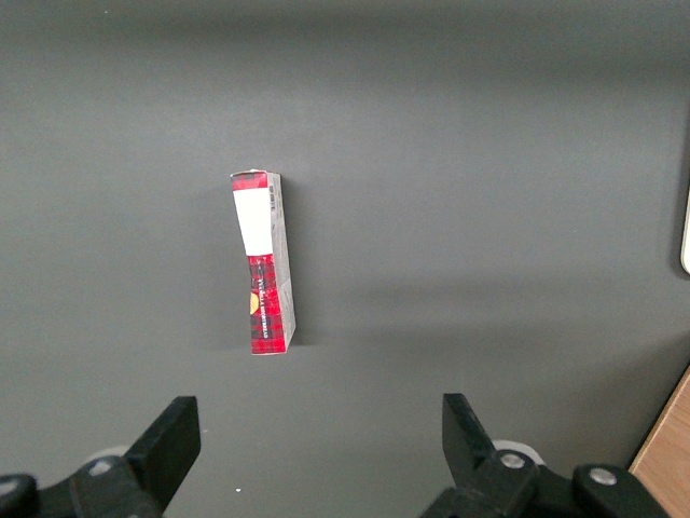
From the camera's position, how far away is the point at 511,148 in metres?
0.505

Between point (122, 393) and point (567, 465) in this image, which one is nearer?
point (122, 393)

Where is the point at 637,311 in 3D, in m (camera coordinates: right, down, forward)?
(0.383, 0.062, 0.549)

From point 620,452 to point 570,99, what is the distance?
50.4 centimetres

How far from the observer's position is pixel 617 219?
0.523 m

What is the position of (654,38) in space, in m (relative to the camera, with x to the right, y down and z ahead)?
(0.353, -0.260, 0.480)

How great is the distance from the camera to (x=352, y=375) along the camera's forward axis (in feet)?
1.864

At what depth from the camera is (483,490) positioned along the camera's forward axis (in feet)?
0.281

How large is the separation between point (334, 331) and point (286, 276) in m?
0.106

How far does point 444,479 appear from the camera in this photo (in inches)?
25.14

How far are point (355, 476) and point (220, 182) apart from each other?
0.449m

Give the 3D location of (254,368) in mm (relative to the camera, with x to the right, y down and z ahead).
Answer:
(-126, 141, 566)

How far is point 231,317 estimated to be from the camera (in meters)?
0.551

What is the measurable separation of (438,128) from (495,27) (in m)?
0.127

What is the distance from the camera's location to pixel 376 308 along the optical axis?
0.548 m

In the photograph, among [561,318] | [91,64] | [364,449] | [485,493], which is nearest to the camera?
[485,493]

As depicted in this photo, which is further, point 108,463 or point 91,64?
point 91,64

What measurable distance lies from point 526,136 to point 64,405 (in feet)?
2.317

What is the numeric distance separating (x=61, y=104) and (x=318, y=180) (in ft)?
1.040

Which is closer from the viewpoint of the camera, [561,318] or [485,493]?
[485,493]

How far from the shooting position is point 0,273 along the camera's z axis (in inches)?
18.05

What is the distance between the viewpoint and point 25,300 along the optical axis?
54.3 centimetres

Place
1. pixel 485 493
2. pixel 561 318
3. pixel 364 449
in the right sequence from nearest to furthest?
pixel 485 493 → pixel 561 318 → pixel 364 449
